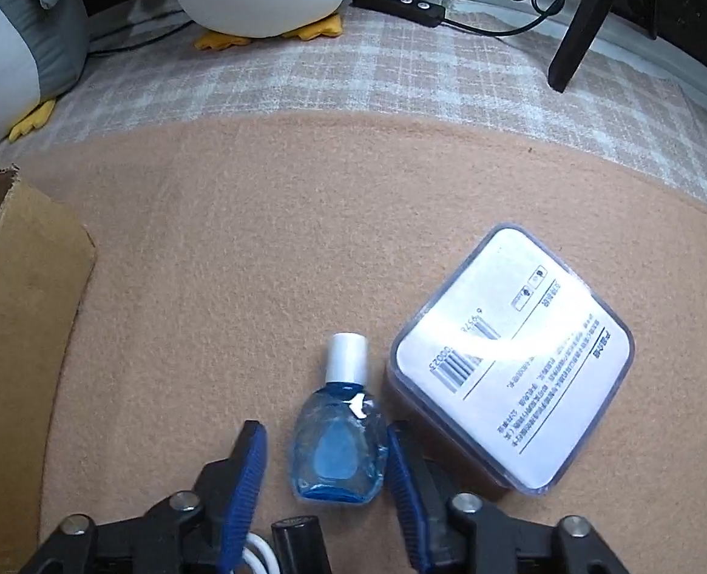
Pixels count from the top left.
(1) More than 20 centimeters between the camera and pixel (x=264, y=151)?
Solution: no
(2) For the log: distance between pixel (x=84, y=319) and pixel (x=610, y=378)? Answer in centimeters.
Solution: Just about 21.9 centimeters.
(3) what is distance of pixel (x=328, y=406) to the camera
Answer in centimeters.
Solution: 11.2 centimeters, roughly.
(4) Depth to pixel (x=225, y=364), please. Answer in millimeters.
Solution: 134 millimeters.
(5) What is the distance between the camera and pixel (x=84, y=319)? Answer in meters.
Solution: Close to 0.144 meters.
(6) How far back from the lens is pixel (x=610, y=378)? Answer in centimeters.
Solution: 10.1 centimeters, roughly.
